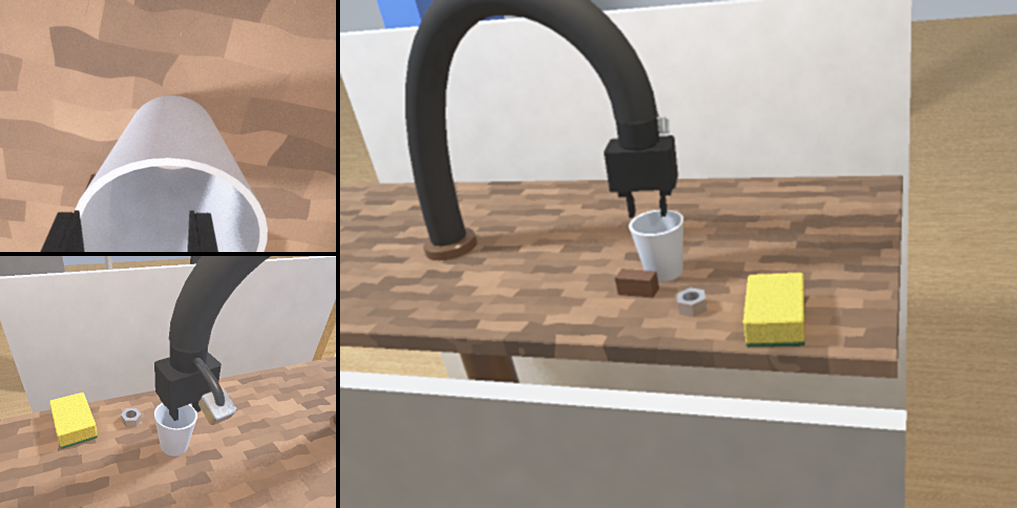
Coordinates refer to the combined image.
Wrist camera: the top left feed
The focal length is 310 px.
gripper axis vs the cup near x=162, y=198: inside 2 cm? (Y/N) N
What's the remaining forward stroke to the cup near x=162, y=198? ~6.4 cm
